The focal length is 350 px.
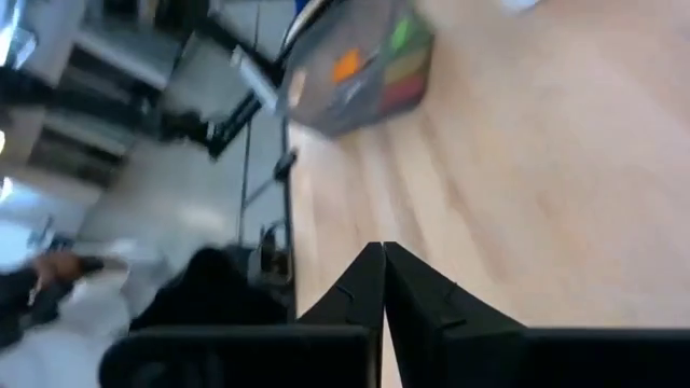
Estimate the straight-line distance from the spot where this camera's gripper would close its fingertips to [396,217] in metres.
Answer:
0.26

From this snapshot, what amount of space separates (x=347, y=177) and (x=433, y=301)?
39.7 centimetres

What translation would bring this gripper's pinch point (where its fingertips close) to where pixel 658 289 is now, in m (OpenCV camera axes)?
(0.162, 0.033, 0.082)

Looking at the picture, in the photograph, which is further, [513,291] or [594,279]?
[513,291]

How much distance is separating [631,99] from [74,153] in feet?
14.40

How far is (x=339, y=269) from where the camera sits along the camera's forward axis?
1.334ft

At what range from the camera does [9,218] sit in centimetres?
315.6

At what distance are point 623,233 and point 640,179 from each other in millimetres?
36

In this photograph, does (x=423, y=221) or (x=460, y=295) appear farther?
(x=423, y=221)

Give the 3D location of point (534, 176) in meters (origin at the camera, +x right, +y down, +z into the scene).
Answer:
(0.145, -0.015, 0.269)

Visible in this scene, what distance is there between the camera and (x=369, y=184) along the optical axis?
16.59 inches

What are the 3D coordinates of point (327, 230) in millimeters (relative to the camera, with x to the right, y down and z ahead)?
(-26, 45, 452)

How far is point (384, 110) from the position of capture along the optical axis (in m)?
0.41

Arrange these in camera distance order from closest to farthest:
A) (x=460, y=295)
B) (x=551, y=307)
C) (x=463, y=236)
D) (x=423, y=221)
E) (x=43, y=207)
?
(x=460, y=295) < (x=551, y=307) < (x=463, y=236) < (x=423, y=221) < (x=43, y=207)

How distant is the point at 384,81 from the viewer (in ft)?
1.25

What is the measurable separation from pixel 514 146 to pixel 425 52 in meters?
0.18

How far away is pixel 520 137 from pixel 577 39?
0.299 feet

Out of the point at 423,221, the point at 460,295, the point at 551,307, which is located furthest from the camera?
the point at 423,221

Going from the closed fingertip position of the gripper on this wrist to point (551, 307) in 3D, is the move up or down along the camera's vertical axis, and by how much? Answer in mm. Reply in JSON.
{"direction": "down", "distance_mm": 55}

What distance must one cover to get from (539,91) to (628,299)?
174 millimetres

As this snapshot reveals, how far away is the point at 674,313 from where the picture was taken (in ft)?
0.60

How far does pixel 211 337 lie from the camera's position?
34 mm

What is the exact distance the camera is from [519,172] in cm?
27.9

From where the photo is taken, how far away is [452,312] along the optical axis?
2.45 inches

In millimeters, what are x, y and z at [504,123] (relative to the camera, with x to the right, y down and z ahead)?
(139, -64, 307)

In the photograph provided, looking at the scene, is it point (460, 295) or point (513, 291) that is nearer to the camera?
point (460, 295)

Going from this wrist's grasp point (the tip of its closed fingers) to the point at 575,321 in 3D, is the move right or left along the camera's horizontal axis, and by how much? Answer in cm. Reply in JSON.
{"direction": "right", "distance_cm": 13.1}
